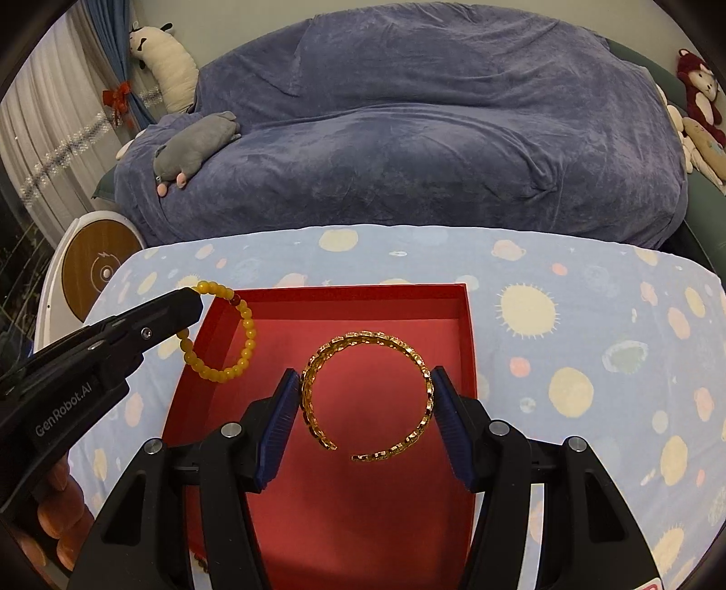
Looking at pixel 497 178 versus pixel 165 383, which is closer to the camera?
pixel 165 383

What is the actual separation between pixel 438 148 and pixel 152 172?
1.067 meters

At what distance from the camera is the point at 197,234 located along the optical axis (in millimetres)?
890

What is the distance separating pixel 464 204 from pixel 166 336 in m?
0.742

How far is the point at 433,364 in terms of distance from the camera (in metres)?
0.226

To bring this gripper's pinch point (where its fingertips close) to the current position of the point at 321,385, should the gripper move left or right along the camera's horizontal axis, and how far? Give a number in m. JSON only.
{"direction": "left", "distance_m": 0.038}

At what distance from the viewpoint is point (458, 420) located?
79 mm

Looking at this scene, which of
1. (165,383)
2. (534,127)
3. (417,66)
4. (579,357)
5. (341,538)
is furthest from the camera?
(417,66)

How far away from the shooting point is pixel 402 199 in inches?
27.87

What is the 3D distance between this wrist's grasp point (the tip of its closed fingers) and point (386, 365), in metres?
0.108

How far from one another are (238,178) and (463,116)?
713 millimetres

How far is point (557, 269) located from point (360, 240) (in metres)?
0.241

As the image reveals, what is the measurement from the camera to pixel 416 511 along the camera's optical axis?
0.522ft

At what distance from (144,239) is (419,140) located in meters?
1.184

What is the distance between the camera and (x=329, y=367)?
0.798ft

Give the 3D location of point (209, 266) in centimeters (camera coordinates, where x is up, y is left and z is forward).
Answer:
(6.1, 23.6, 38.1)

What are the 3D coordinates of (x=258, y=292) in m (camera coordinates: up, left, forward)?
(0.013, 0.101, 0.256)

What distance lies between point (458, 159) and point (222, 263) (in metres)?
0.587

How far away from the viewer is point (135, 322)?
0.087 m

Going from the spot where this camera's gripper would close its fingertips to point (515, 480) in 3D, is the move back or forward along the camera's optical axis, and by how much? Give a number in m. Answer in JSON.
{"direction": "back", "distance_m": 0.080}

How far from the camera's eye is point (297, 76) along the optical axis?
0.868 m

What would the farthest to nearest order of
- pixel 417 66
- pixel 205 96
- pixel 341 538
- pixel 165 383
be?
pixel 205 96
pixel 417 66
pixel 165 383
pixel 341 538

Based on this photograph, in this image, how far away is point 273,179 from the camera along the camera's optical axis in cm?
73.7

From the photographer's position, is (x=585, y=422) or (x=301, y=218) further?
(x=301, y=218)

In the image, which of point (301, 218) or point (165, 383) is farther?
point (301, 218)

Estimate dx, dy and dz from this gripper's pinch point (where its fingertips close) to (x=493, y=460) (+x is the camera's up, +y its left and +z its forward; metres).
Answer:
(-0.005, -0.034, -0.067)

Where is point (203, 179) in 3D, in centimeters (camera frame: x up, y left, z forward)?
(44.2, 56.3, 80.0)
